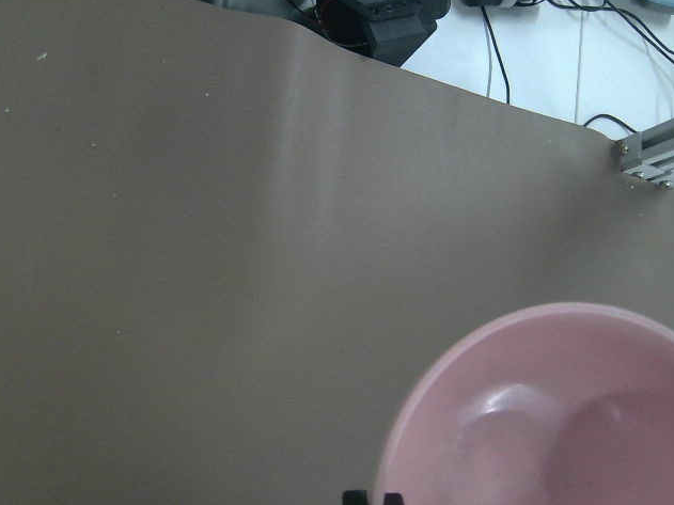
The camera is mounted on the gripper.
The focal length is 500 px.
> Tell which is farther away: the spot at (x=633, y=68) or the spot at (x=363, y=77).
the spot at (x=633, y=68)
> Tell which is farther away: the spot at (x=285, y=164) or the spot at (x=441, y=391).
the spot at (x=285, y=164)
> Tell which is farther away: the spot at (x=471, y=153) or the spot at (x=661, y=392).
the spot at (x=471, y=153)
> The spot at (x=266, y=136) is how far from the camera?
approximately 0.361 m
> What is the direct line distance between the spot at (x=363, y=77) and the spot at (x=661, y=392)?
approximately 0.299 m
> Now find how far the spot at (x=471, y=153) is from the spot at (x=285, y=164).
approximately 0.157 m
